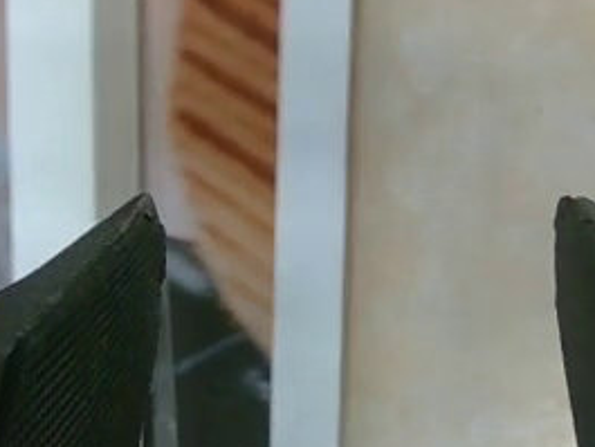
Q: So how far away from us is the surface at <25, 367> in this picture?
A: Somewhere near 0.090 m.
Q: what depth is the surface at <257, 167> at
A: It's roughly 0.224 m from the lens.
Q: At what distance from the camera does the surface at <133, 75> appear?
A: It's roughly 0.223 m from the lens.
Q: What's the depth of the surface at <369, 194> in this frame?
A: Close to 0.220 m.
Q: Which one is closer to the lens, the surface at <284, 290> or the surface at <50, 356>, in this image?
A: The surface at <50, 356>, by the look of it.
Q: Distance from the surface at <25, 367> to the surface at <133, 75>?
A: Approximately 0.142 m.
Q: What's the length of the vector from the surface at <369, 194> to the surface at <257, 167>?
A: About 0.026 m.
